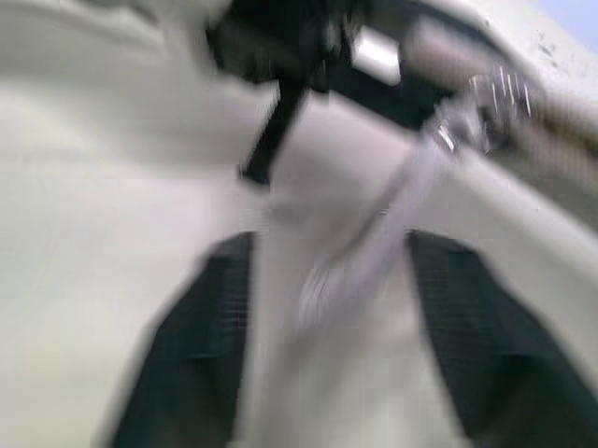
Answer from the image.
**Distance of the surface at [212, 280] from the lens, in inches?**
3.0

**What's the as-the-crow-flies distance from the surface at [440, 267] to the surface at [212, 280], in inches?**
1.9

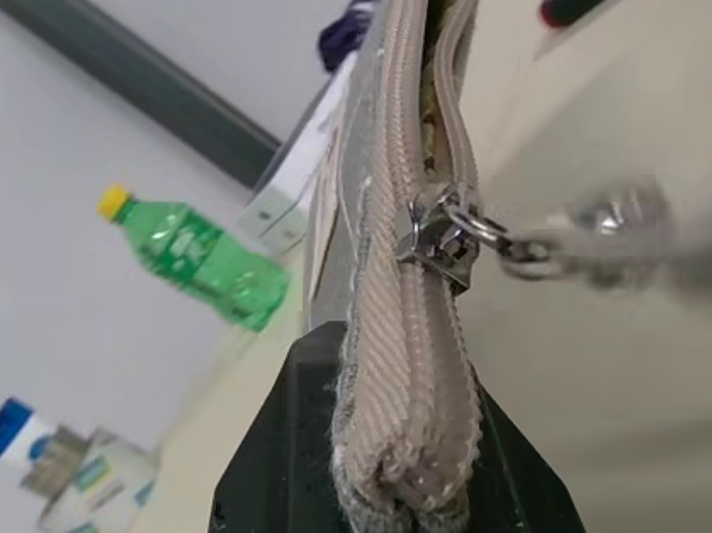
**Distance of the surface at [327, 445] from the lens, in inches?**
2.6

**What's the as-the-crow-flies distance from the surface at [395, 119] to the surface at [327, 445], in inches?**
1.9

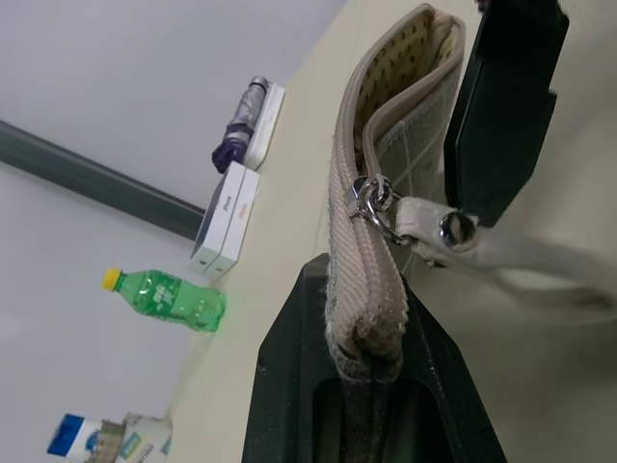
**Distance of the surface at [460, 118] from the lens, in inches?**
4.1

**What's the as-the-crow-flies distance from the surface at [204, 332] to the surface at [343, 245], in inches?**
21.1

